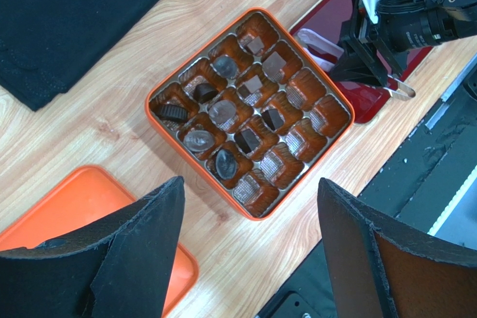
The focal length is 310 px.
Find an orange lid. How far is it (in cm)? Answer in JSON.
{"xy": [88, 196], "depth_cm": 34.7}
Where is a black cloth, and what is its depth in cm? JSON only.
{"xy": [34, 24], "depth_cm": 34.1}
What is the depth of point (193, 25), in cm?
39.6
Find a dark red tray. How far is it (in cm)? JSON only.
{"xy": [323, 19], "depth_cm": 44.2}
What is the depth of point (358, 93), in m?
0.442
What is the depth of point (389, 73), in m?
0.387
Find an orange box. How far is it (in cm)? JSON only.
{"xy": [298, 91], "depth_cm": 39.0}
